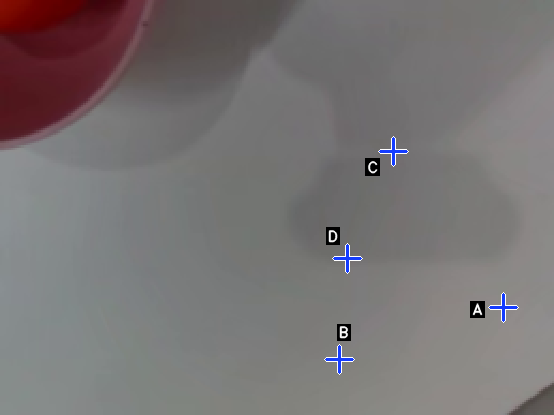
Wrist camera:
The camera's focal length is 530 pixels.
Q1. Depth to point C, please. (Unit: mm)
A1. 240 mm

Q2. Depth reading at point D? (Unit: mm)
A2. 257 mm

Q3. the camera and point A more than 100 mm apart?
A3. yep

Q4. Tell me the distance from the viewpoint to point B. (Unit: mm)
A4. 275 mm

